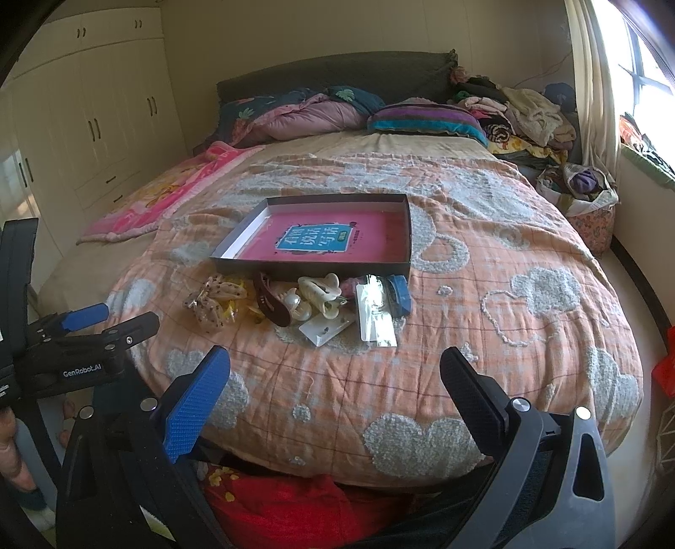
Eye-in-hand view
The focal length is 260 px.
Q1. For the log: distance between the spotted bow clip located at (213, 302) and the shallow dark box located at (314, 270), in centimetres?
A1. The distance is about 14.2 centimetres.

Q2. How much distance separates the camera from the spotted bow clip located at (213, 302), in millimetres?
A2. The camera is 314 millimetres from the spotted bow clip located at (213, 302).

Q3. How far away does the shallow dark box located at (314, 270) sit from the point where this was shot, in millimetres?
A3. 342 millimetres from the camera.

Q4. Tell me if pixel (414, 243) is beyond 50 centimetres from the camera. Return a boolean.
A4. false

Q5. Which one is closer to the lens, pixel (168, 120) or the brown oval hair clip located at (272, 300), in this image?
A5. The brown oval hair clip located at (272, 300) is closer to the camera.

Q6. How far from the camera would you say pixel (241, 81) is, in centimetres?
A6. It's about 180.3 centimetres away.

